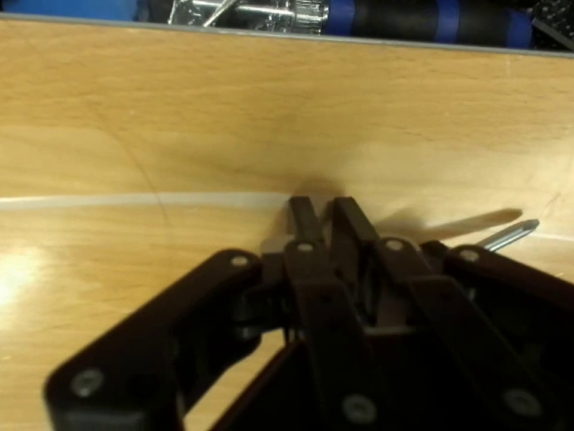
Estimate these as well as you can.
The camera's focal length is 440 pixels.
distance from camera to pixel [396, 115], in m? Approximately 0.189m.
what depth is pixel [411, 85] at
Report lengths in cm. Maybe 18.6cm.
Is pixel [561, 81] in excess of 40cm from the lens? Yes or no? no
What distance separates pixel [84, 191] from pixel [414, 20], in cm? The distance is about 20.8cm.
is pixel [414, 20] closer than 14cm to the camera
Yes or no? no
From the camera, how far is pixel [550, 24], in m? Roughly 0.281m from the viewpoint.
